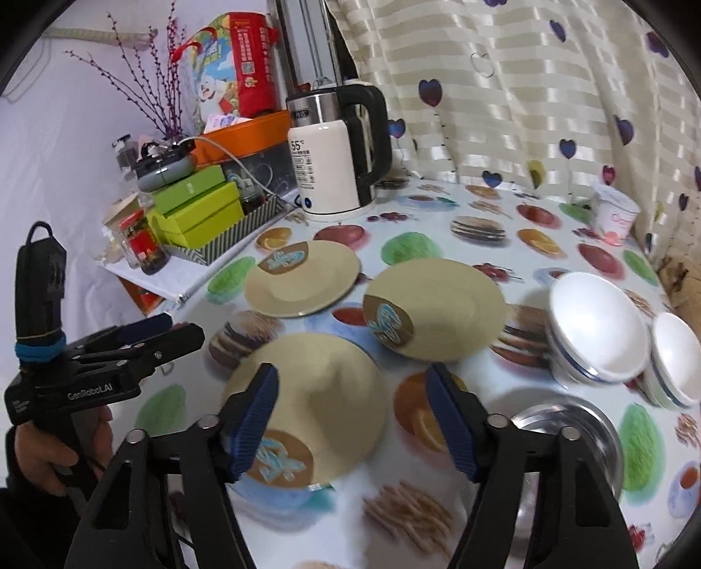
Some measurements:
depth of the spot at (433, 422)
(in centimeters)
Around 19.0 cm.
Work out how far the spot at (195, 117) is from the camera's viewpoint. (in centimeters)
60.6 cm, roughly.
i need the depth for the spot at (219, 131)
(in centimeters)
46.1 cm, roughly.
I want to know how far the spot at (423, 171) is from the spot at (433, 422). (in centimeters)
About 56.3 cm apart.
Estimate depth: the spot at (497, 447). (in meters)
Somewhere near 0.062 m.
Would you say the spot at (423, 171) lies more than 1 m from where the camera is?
nope
